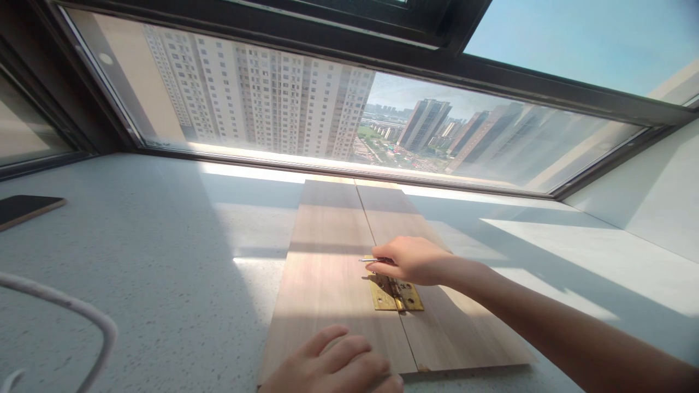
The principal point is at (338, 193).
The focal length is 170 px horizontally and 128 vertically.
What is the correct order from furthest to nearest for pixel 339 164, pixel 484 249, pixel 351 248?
1. pixel 339 164
2. pixel 484 249
3. pixel 351 248

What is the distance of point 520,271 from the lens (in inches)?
14.52

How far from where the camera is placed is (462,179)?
0.821 metres

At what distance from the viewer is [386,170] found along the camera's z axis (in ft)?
2.563

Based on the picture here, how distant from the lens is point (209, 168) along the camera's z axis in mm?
558

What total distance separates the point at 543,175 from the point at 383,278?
1.195 meters

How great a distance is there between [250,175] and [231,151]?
189 millimetres

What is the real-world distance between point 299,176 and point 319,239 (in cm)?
33.4

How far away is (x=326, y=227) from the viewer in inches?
14.55

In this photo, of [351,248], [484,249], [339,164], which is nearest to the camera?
[351,248]

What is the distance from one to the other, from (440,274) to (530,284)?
0.294 meters

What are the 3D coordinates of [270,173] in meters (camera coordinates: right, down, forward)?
(-0.230, -0.091, 0.579)

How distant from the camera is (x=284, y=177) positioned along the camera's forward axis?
1.836 ft

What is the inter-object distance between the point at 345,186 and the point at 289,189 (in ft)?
0.570

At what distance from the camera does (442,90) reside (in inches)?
18.91

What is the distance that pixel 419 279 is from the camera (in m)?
0.213

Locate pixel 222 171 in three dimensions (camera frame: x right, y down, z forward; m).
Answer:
(-0.374, -0.099, 0.550)

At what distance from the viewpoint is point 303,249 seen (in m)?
0.308

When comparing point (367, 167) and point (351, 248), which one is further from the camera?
point (367, 167)

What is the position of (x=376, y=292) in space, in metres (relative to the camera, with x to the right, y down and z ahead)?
(0.057, 0.196, 0.255)

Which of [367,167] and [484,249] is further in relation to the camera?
[367,167]

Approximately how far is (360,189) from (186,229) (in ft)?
1.436

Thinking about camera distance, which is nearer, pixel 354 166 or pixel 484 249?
pixel 484 249
